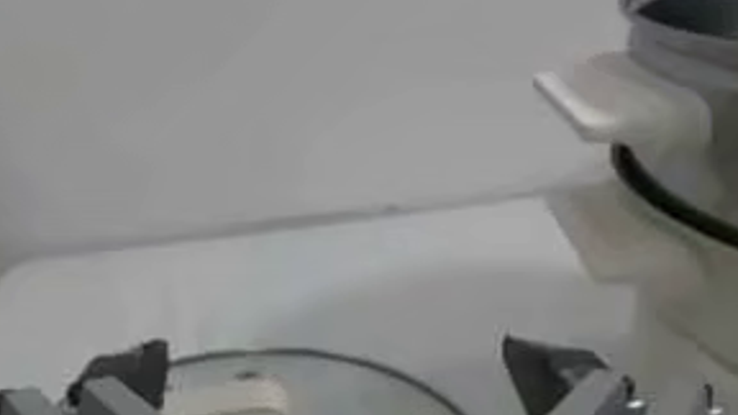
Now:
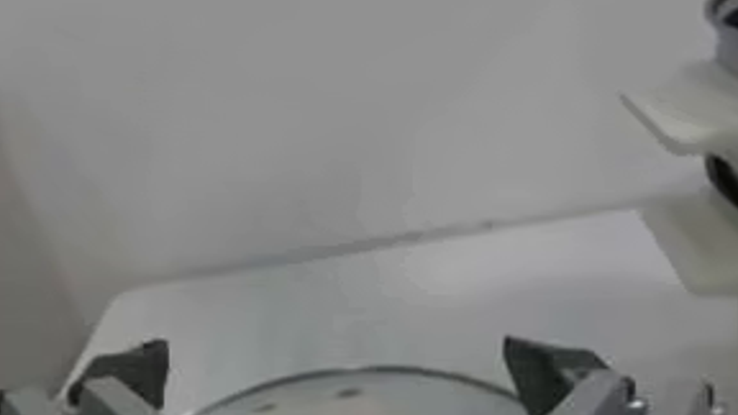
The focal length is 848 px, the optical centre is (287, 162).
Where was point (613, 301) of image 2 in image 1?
[511, 287]
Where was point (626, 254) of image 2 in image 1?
[525, 242]
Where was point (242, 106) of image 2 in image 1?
[147, 77]
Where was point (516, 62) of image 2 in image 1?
[427, 47]
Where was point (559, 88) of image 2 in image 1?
[468, 75]
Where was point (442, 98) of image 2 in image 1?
[351, 79]
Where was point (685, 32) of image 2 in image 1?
[590, 25]
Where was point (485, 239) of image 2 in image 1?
[388, 223]
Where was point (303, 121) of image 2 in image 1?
[210, 96]
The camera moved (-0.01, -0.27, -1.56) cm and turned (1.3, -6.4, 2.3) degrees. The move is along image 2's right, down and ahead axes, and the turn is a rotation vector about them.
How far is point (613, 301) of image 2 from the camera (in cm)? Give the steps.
In image 1: (511, 287)
Lens distortion: small
Corrected for the turn = (511, 287) rotated by (-1.3, 6.4, -2.3) degrees = (622, 300)
Shift in x = 622 - 613 = 9 px, too small to triangulate
Depth by eye: about 57.9 cm
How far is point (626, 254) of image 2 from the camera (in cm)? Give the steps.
In image 1: (525, 242)
Lens distortion: small
Corrected for the turn = (525, 242) rotated by (-1.3, 6.4, -2.3) degrees = (635, 253)
Shift in x = 635 - 626 = 9 px, too small to triangulate
Depth by eye: about 63.7 cm
